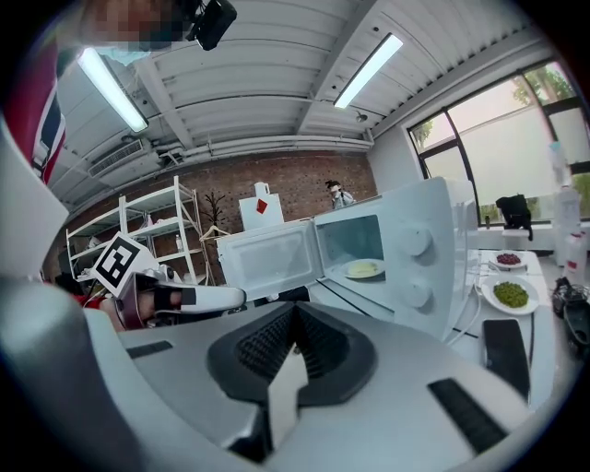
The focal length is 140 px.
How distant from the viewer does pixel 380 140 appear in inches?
87.80

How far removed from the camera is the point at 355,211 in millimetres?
278

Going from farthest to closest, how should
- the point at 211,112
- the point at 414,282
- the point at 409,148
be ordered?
the point at 409,148 → the point at 211,112 → the point at 414,282

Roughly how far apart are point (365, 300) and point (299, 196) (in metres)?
2.093

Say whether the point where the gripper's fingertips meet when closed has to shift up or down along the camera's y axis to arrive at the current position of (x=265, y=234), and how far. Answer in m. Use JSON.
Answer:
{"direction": "up", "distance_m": 0.039}

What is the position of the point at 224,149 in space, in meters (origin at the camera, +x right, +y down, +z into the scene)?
(-1.030, -1.185, 1.766)

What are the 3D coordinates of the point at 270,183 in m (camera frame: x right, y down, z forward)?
(-0.383, -0.745, 2.169)

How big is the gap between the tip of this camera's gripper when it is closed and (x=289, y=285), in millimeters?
383

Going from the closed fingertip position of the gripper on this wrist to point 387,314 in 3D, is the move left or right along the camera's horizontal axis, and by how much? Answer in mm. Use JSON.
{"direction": "right", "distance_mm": 205}

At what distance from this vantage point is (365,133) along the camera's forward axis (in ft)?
7.615

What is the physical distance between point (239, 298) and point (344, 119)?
2886mm

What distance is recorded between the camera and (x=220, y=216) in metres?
1.948

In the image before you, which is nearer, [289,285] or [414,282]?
[414,282]

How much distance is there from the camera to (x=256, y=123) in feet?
6.006

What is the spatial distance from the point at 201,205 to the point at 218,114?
1.321 meters

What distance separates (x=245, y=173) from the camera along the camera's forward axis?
2076 mm

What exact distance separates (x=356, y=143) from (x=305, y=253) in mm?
2735

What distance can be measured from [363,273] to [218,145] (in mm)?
2226

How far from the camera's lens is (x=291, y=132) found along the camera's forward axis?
219.8 centimetres

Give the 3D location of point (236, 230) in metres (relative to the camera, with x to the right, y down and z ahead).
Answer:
(-0.869, 0.011, 2.005)

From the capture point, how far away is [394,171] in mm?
2186

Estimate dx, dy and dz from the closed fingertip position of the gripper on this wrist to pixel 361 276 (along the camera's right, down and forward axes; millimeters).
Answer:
(183, 67, 228)

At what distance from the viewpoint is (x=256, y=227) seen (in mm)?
1551

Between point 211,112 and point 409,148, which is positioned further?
point 409,148

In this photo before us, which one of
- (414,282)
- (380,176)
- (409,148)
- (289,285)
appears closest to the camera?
(414,282)

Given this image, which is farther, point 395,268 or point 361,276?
point 361,276

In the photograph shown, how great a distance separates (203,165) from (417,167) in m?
3.508
